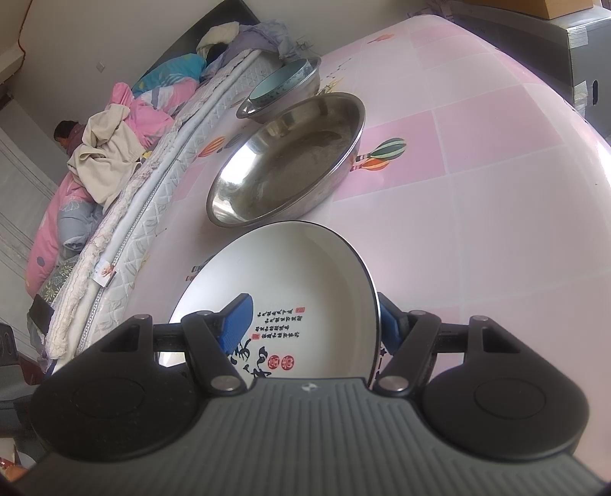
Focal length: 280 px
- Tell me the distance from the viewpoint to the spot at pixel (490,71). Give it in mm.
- 232 millimetres.
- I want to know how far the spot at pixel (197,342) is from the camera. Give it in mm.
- 74 millimetres.
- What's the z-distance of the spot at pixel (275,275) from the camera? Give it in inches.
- 7.4 inches.
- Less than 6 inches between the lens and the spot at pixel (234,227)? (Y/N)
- N.
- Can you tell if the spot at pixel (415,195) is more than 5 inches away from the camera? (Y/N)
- Y.
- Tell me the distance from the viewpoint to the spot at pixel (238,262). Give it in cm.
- 20.3 centimetres.
